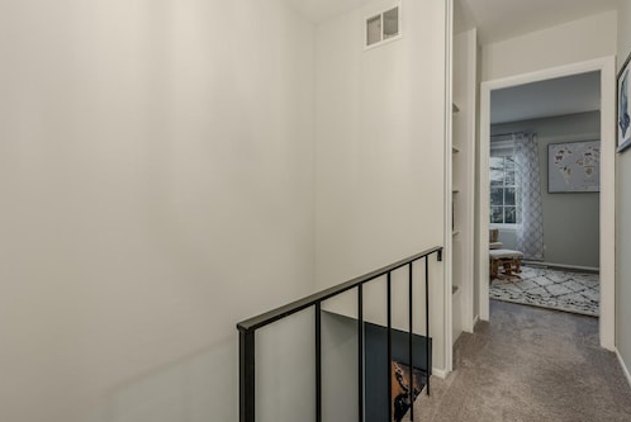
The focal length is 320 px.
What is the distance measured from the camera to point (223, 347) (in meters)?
2.02

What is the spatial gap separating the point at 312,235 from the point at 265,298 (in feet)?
2.06

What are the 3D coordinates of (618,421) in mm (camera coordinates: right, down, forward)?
(1406, 972, 1385)

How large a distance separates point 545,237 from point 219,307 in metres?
4.97

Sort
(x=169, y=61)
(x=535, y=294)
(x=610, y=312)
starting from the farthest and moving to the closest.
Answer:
(x=535, y=294), (x=610, y=312), (x=169, y=61)

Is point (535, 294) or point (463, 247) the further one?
point (535, 294)

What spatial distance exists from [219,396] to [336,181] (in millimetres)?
1561

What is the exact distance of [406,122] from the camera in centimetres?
204

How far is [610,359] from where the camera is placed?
1.91 metres

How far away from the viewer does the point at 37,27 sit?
4.40 ft

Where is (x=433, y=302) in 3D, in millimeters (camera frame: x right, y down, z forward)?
(749, 567, 1977)

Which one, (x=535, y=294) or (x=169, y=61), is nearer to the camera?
(x=169, y=61)

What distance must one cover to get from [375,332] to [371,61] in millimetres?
2274

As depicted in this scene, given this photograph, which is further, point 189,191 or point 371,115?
point 371,115

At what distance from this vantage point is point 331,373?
113 inches

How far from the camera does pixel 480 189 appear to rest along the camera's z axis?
2582 millimetres

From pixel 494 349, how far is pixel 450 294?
64cm

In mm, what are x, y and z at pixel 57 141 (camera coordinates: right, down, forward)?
(-1011, -282, 1407)

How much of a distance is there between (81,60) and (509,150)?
564 centimetres

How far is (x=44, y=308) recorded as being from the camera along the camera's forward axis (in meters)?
1.40

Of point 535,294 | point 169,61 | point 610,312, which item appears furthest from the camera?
point 535,294

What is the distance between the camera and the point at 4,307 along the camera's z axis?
1.32 metres

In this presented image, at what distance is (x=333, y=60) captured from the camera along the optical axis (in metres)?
2.48
